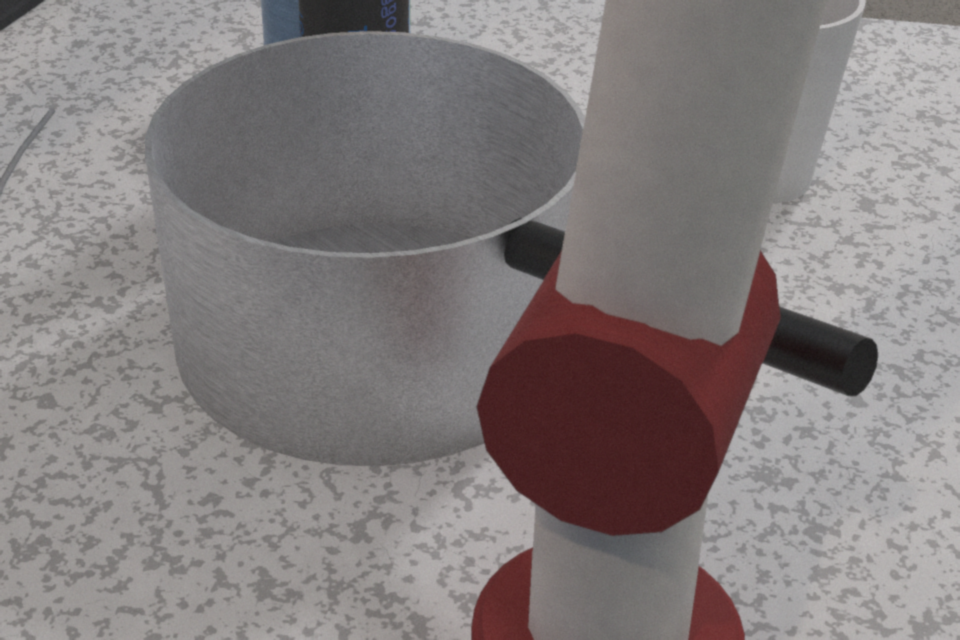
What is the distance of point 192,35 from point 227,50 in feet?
0.11

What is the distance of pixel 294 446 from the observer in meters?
0.72

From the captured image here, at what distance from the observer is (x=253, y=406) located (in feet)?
2.35

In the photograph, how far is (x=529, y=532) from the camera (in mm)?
690

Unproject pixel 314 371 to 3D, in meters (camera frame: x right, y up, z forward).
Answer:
(-0.071, -0.022, 0.690)

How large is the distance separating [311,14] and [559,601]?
413 millimetres

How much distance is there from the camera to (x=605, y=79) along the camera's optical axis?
1.477ft

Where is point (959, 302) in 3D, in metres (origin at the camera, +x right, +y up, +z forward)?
(0.246, 0.009, 0.831)

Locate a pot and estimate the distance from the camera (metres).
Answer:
(375, 185), 0.858 metres

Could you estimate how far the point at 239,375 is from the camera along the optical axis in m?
0.71

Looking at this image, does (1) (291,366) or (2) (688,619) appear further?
(1) (291,366)

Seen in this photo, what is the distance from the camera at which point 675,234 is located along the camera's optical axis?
0.46m

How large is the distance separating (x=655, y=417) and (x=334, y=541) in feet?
0.78

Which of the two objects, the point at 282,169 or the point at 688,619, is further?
the point at 282,169

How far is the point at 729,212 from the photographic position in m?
0.46

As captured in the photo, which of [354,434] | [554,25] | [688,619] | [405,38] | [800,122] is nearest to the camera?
[688,619]

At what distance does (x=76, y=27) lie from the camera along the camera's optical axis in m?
1.06

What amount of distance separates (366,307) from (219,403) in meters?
0.11
